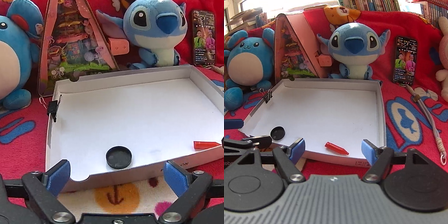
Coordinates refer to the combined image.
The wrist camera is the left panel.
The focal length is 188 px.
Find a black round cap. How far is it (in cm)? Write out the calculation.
Position in the image: (118, 157)
Opposite edges: (105, 157), (131, 157)
Apparent size = 131 - 105 = 26 px
Actual size: about 3.4 cm
Distance = focal length * actual size / apparent size = 188 * 3.4 / 26 = 24.6 cm
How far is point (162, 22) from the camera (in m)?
0.32
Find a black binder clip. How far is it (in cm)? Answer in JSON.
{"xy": [54, 108], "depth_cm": 27.8}
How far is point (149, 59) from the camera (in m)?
0.38
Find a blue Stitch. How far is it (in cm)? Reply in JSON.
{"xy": [157, 26], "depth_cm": 32.9}
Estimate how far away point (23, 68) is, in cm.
31.7
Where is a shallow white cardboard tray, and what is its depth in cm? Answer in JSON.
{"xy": [202, 82], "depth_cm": 36.2}
